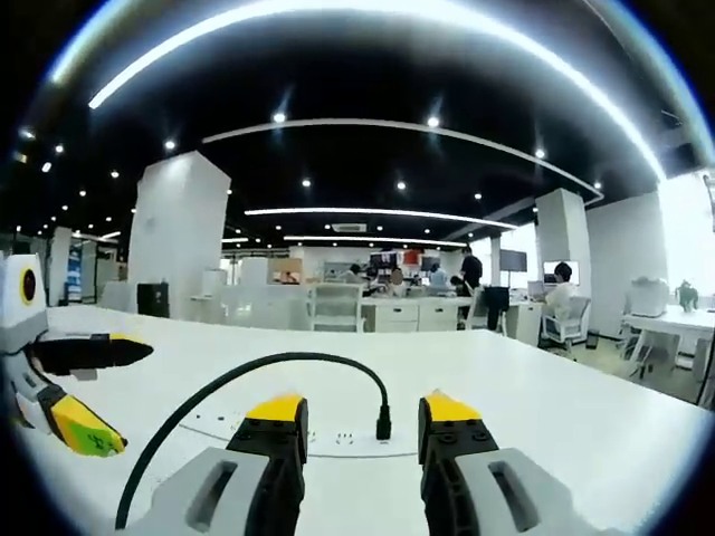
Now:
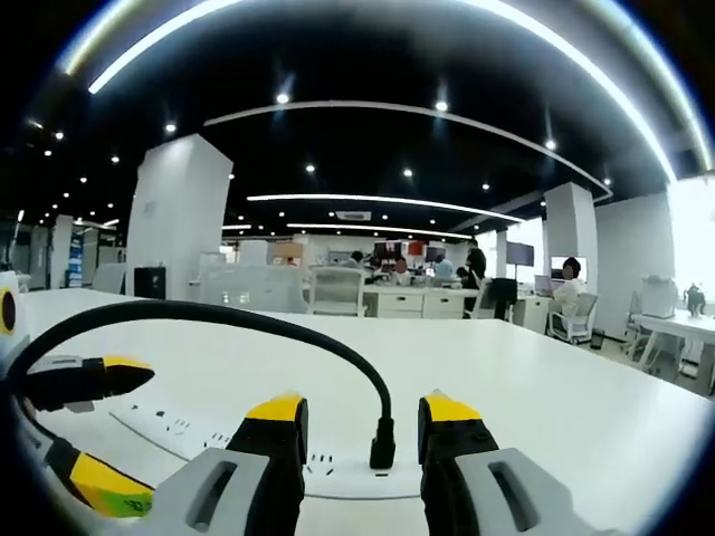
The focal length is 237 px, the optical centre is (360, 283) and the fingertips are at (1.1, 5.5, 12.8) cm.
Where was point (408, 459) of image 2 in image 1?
[406, 433]
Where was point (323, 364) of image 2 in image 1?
[324, 367]
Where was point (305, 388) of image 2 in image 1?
[305, 385]
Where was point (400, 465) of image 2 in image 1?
[398, 437]
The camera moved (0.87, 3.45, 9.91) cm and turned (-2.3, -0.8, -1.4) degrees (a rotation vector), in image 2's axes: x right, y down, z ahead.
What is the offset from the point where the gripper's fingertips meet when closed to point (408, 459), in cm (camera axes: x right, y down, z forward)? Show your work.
Same point in image 1: (406, 433)
Lens distortion: large, but it mostly cancels out here
Without the rotation = (406, 433) rotated by (2.3, 0.8, 1.4) degrees = (405, 421)
Shift in y = 421 − 459 = -38 px
Pixels from centre = 421 − 283 = 138 px
Depth = (focal length × move down − pixels from centre × move ahead) / shift = (237 × 3.45 − 138 × 9.91) / (-38) = (817.65 − 1367.58) / (-38) = -549.93 / (-38) = 14.5 cm
Right of the camera ≈ 3.7 cm
Down from the camera ≈ 13.8 cm
From the fingertips = (right, down, depth) − fingertips = (3.7, 13.8, 14.5) − (1.1, 5.5, 12.8) = (2.6, 8.3, 1.7) cm
Is that point where the fingertips would close? no
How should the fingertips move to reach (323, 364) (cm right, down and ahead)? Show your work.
Same point in image 1: (324, 367)
Lens distortion: too large to triangulate
Estimated depth ≈ 33.9 cm
Right of the camera ≈ -5.6 cm
Down from the camera ≈ 12.2 cm
From the fingertips = (right, down, depth) − fingertips = (-5.6, 12.2, 33.9) − (1.1, 5.5, 12.8) = (-6.7, 6.7, 21.1) cm
Is that point where the fingertips would close? no
